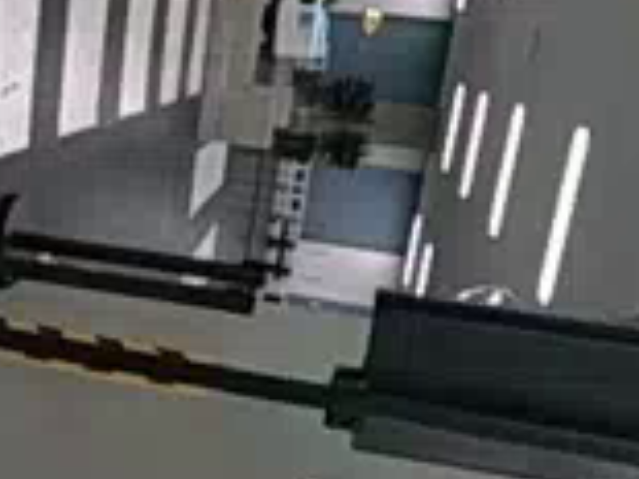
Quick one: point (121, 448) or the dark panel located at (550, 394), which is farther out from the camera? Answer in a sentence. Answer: Of the dark panel located at (550, 394) and point (121, 448), the more remote from the camera is point (121, 448).
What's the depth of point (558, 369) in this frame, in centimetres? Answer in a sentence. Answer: Relative to the camera, point (558, 369) sits at a depth of 181.7 centimetres.
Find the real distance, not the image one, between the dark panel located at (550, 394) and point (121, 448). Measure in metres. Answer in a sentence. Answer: The dark panel located at (550, 394) and point (121, 448) are 1.345 metres apart.
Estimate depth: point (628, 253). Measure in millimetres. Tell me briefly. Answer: The distance from the camera to point (628, 253) is 5344 millimetres.
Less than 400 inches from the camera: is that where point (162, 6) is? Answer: Yes.
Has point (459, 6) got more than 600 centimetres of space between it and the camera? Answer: Yes.
